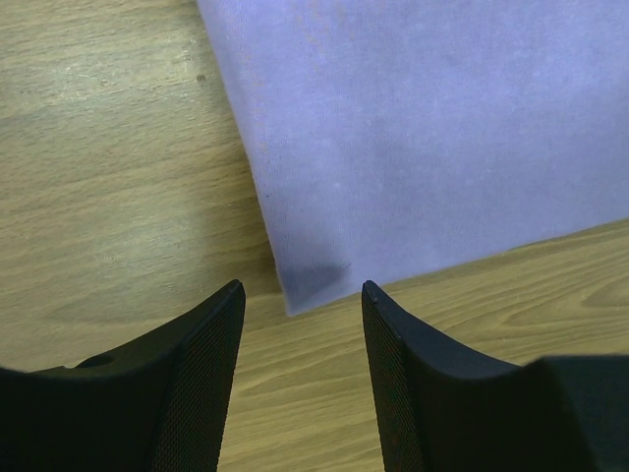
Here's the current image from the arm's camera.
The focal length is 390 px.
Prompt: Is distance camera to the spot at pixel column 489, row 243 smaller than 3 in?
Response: no

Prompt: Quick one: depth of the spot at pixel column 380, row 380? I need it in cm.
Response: Around 10 cm.

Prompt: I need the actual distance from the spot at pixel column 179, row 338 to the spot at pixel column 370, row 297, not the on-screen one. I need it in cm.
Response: The distance is about 6 cm.

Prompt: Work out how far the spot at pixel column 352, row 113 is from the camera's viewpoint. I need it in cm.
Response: It's roughly 14 cm from the lens.

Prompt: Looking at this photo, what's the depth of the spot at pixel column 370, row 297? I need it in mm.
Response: That's 124 mm.

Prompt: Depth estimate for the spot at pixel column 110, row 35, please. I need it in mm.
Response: Maybe 128 mm.

